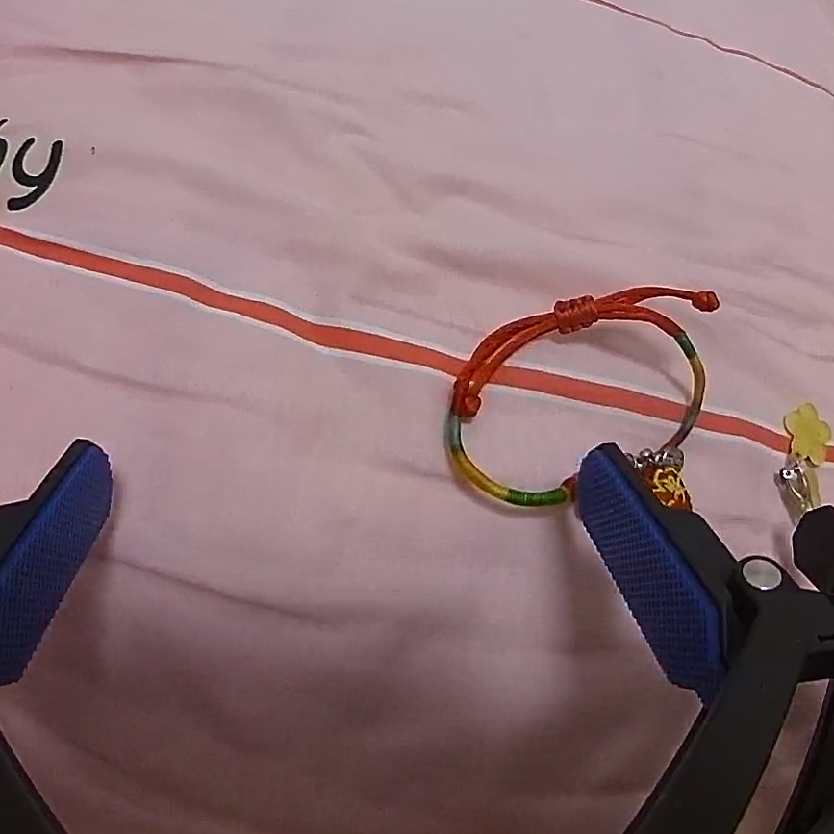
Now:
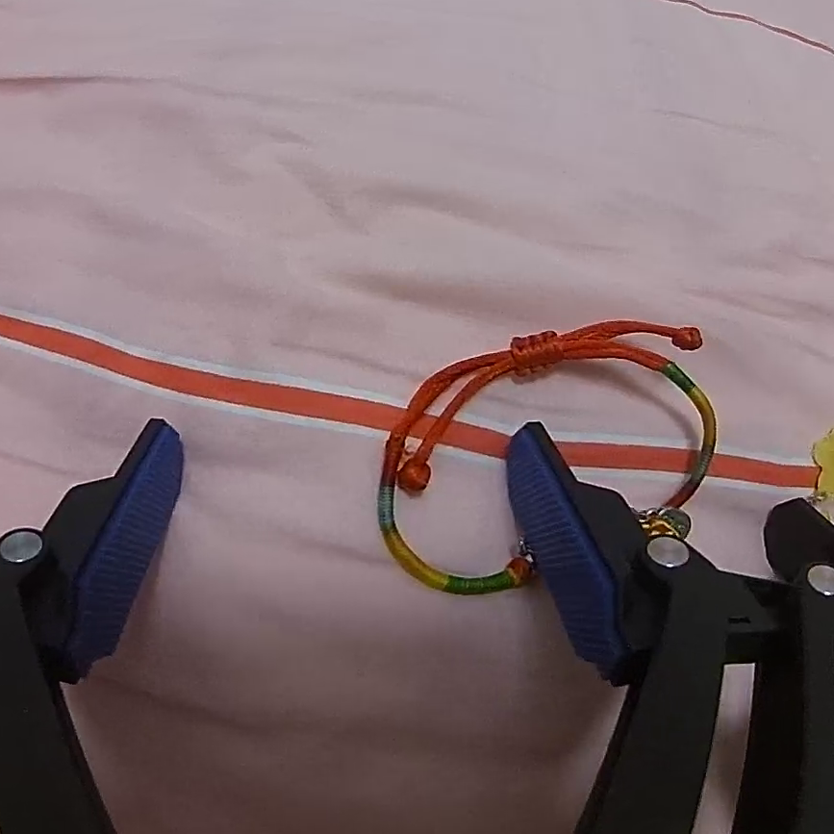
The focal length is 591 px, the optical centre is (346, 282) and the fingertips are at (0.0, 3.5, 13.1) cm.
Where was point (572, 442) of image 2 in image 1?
[595, 387]
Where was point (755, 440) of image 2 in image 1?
[733, 402]
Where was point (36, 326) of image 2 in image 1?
[142, 269]
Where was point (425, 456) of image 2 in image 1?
[476, 391]
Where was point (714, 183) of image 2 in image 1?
[707, 197]
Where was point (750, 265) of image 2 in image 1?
[730, 268]
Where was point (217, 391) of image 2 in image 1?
[305, 333]
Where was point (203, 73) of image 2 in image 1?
[278, 66]
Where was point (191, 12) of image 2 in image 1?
[263, 8]
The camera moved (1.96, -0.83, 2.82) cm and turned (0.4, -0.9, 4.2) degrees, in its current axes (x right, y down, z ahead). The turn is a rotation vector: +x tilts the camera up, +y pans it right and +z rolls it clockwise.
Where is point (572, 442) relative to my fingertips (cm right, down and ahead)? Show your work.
Match in image 1: (595, 387)
Lens distortion: large, but it has little effect on this depth
Corrected for the turn = (595, 387) rotated by (-0.4, 0.9, -4.2) degrees = (614, 373)
Parallax in y = 373 - 442 = -69 px
Pixels from centre = 373 - 282 = 91 px
Depth = (focal length * move down - pixels from centre * move ahead) / parallax = (591 * (-0.83) - 91 * 2.82) / (-69) = (-490.53 - 256.62) / (-69) = -747.15 / (-69) = 10.8 cm
Right of the camera ≈ 4.5 cm
Down from the camera ≈ 3.2 cm
Offset = (right, down, depth) - fingertips = (4.5, 3.2, 10.8) - (0.0, 3.5, 13.1) = (4.5, -0.3, -2.3) cm
Would closing now pinch that exact spot? maybe
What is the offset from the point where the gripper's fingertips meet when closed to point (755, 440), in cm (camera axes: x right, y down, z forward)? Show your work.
Match in image 1: (733, 402)
Lens distortion: too large to triangulate
Depth ≈ 11.1 cm
Right of the camera ≈ 9.6 cm
Down from the camera ≈ 3.7 cm
Offset = (right, down, depth) - fingertips = (9.6, 3.7, 11.1) - (0.0, 3.5, 13.1) = (9.6, 0.2, -2.0) cm
Would closing now pinch that exact spot? no
